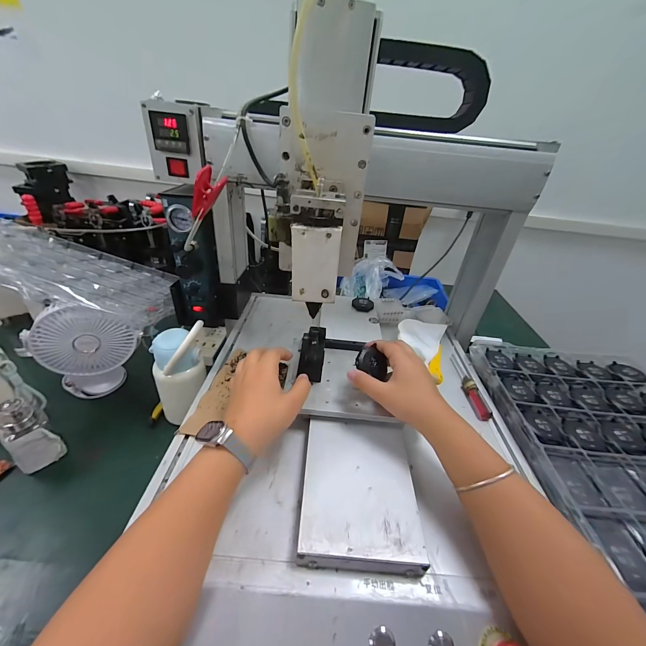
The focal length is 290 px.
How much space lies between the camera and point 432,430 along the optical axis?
0.31 meters

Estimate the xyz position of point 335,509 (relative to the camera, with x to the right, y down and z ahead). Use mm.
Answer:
(12, 187, 291)

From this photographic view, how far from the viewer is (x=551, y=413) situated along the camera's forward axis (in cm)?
42.3

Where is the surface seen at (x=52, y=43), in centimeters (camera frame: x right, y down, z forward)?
(-93.9, -97.1, 101.1)

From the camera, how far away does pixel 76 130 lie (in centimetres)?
117.3

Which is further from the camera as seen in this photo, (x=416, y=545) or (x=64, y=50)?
(x=64, y=50)

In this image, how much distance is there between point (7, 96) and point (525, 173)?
1.60 metres

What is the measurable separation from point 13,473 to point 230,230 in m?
0.50

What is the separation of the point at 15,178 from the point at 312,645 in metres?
1.67

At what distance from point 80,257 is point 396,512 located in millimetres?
748

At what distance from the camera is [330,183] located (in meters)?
0.35

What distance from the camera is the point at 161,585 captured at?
218mm

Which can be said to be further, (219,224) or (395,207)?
(395,207)

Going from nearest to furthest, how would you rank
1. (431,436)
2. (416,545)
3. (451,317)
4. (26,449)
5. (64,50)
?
(416,545) → (431,436) → (26,449) → (451,317) → (64,50)

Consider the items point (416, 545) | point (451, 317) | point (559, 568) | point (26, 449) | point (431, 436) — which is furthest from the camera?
point (451, 317)

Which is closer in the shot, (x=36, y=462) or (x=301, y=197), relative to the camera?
(x=301, y=197)

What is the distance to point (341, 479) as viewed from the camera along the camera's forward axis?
0.32 m

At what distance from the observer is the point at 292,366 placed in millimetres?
435

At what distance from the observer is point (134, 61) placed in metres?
1.19

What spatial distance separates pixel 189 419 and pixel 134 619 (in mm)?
201

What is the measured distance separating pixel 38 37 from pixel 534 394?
1758 millimetres

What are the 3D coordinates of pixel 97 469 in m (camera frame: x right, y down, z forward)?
(-0.366, 0.237, 0.472)

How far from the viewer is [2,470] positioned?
44.3cm
